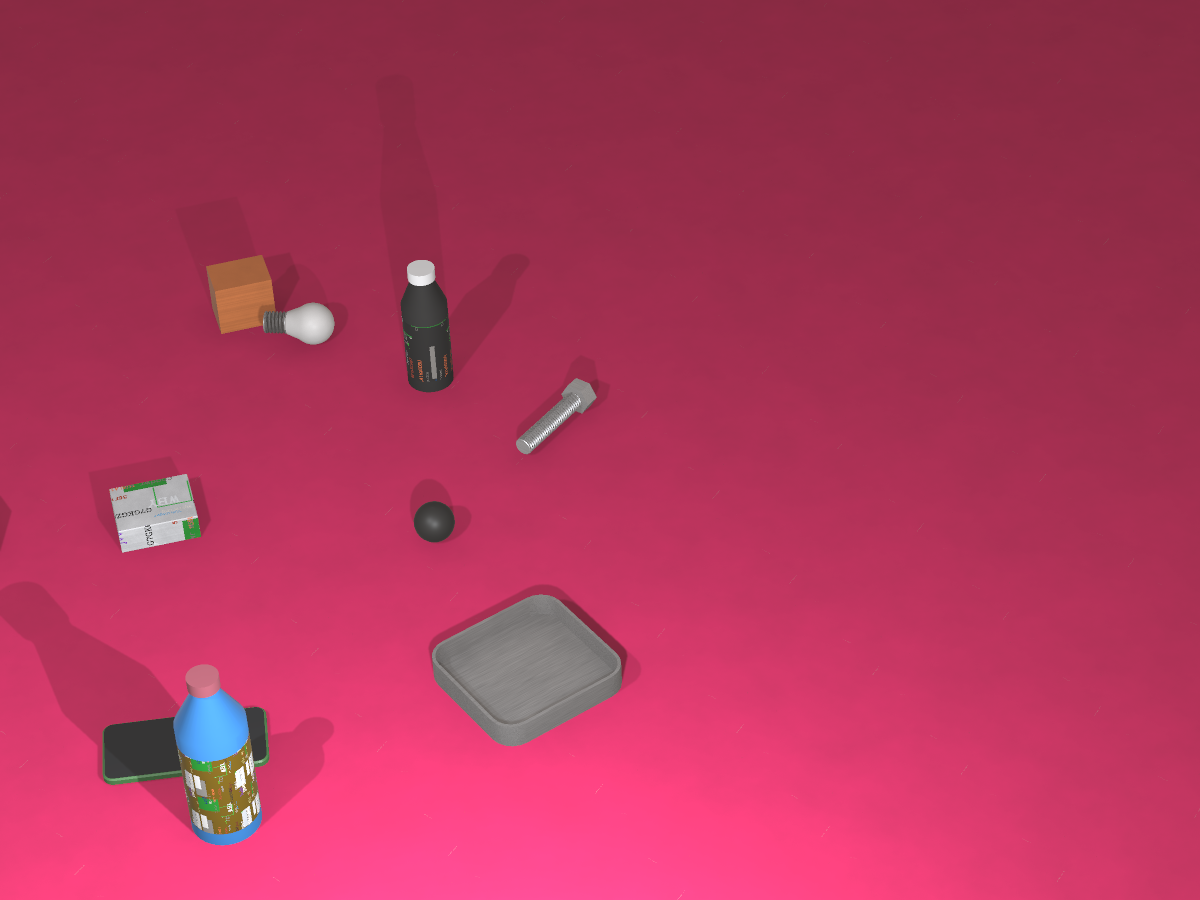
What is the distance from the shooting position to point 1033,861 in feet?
8.606

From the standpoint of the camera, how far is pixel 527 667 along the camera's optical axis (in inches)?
111.67

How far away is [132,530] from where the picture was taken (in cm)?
297.8

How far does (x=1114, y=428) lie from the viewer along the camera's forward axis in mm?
3091

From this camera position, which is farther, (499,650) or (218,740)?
(499,650)

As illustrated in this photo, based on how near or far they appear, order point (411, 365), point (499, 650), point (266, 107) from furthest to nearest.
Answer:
point (266, 107) → point (411, 365) → point (499, 650)

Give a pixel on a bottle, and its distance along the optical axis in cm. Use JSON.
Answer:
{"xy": [216, 761], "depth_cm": 260.3}

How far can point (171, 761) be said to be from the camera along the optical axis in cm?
274.8

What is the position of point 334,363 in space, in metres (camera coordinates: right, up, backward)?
(-0.298, 0.097, -3.226)

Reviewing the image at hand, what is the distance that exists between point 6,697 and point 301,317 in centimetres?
60.9

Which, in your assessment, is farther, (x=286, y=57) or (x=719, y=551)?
(x=286, y=57)

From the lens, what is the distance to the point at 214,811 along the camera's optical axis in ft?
8.675

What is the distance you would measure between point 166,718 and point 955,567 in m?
0.809

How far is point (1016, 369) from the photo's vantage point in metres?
3.175

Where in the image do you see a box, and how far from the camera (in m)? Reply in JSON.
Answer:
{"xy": [155, 513], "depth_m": 2.994}

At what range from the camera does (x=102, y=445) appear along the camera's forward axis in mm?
3130

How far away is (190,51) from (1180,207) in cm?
129.0

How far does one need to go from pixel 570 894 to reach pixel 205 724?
0.365m

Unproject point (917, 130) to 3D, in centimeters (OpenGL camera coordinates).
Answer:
(39.2, 39.4, -354.3)
